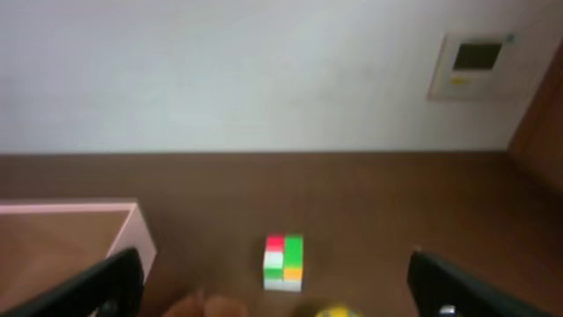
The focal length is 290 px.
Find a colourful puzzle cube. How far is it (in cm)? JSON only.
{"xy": [284, 246], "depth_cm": 37.7}
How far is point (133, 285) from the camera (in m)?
0.089
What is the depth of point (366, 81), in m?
0.564
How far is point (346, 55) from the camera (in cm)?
53.4
